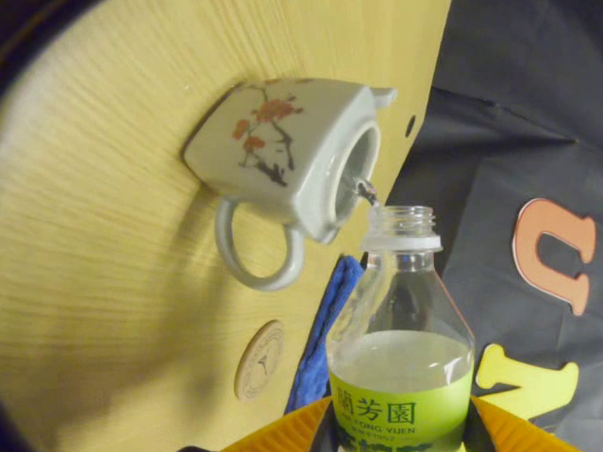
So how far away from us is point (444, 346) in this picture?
88 mm, roughly.
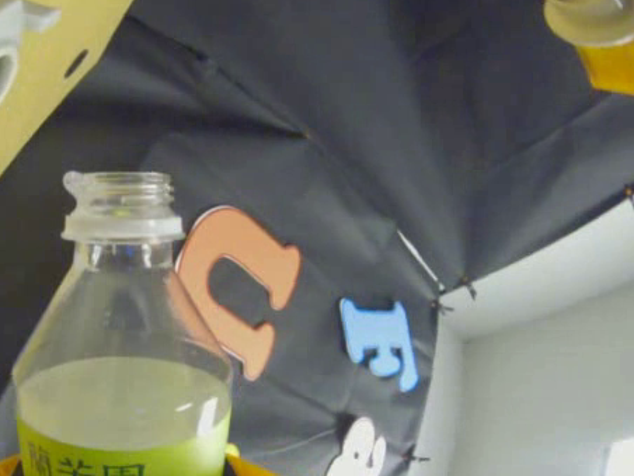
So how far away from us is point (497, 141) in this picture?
1200 mm, roughly.
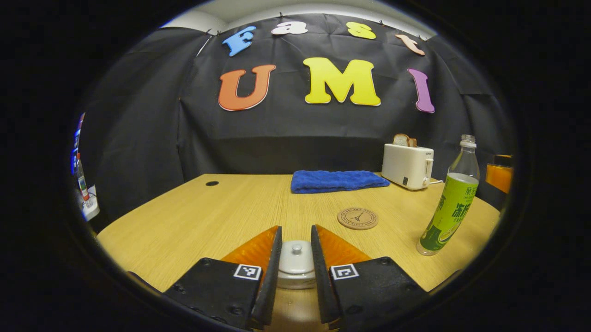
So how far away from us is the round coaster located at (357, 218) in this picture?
269 mm, roughly.
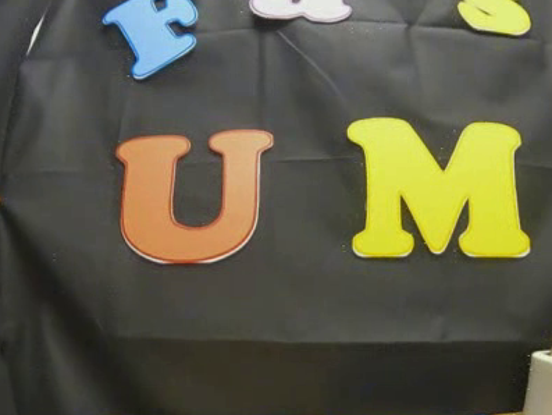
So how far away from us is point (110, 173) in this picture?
851 mm, roughly.
